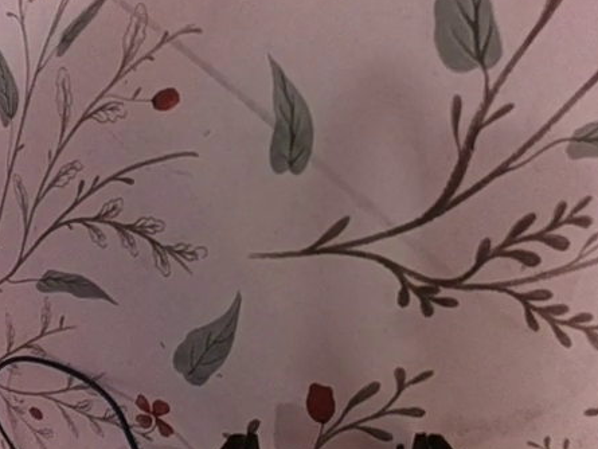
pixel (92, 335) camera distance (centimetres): 12.9
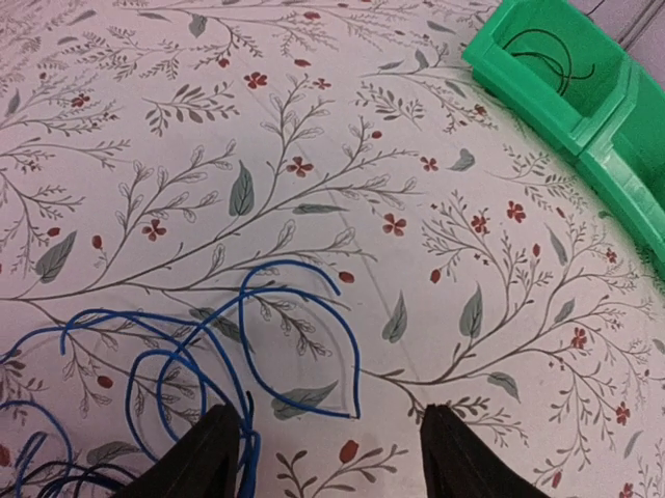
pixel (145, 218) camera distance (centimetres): 16.9
